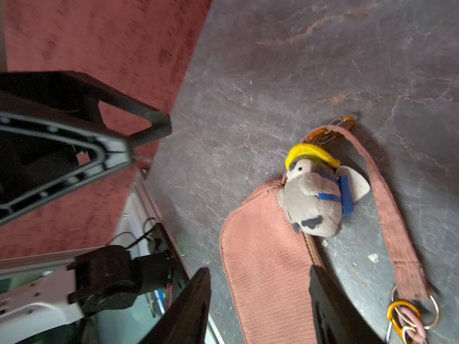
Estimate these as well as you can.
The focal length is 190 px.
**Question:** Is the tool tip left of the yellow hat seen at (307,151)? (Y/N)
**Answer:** Y.

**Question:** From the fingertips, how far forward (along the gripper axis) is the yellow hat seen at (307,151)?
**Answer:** It's 12.3 cm.

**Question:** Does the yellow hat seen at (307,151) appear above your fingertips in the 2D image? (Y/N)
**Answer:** Y.

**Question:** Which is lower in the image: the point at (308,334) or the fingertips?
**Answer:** In the image, the point at (308,334) appears lower than the fingertips.

